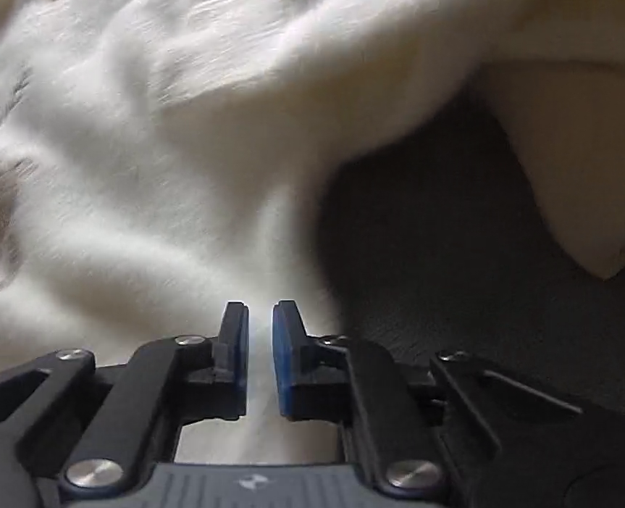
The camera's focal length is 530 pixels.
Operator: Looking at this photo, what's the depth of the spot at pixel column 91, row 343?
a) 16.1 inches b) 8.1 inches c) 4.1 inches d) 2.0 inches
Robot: b)
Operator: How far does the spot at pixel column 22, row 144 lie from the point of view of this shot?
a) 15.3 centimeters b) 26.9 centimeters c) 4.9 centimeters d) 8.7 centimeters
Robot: b)
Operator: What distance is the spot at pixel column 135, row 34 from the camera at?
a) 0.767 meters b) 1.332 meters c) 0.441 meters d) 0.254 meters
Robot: d)
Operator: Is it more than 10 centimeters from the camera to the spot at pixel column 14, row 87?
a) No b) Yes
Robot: b)
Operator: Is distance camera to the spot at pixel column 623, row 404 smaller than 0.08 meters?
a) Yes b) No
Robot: b)
